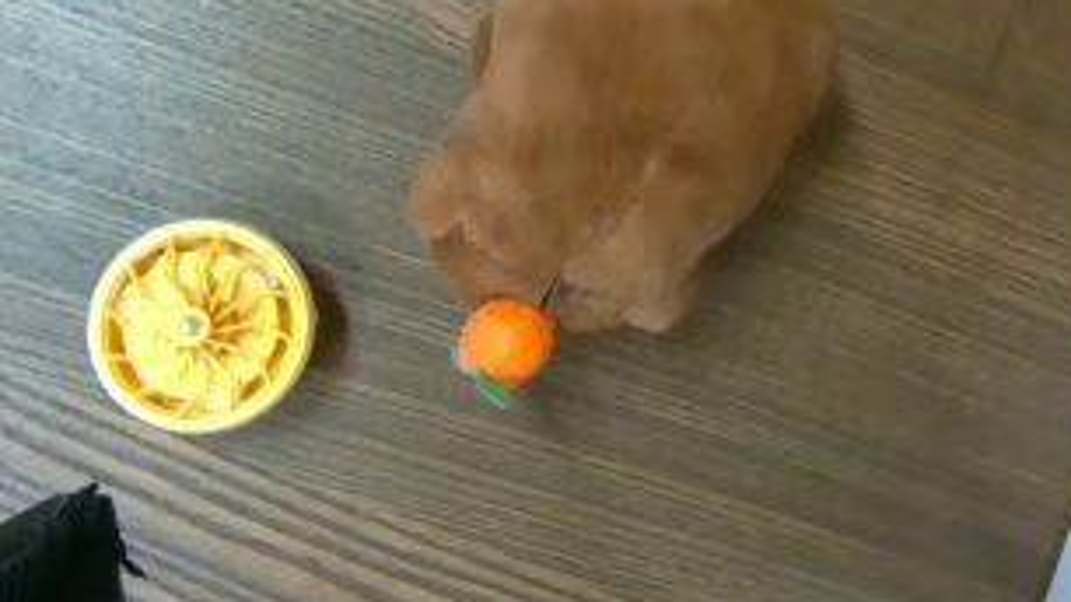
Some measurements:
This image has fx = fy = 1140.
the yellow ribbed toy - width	0.051 meters
